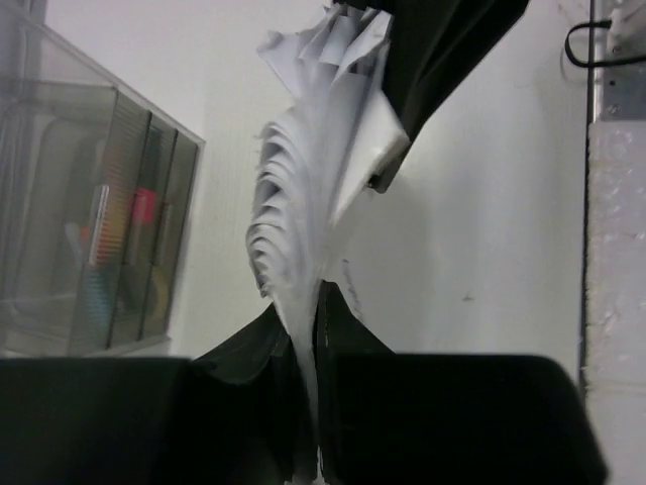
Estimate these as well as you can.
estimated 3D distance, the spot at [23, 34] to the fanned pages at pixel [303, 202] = 282 mm.
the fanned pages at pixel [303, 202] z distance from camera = 112 mm.
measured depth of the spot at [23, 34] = 264 mm.
